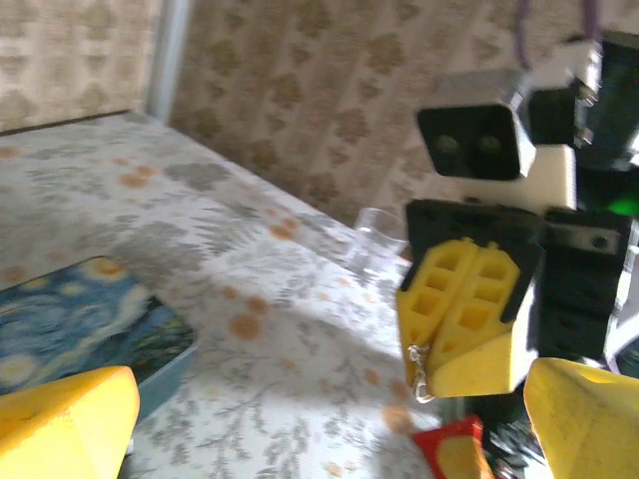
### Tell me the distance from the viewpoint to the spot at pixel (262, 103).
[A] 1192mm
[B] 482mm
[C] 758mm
C

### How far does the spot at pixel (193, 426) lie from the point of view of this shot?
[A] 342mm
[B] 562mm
A

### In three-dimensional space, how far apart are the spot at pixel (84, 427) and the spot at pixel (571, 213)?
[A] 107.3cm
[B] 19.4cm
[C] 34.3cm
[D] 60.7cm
B

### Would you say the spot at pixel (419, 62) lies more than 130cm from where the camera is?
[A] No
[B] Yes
A

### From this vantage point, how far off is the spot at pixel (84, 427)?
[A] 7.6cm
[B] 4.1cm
A

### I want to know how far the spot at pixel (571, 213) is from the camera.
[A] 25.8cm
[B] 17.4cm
B

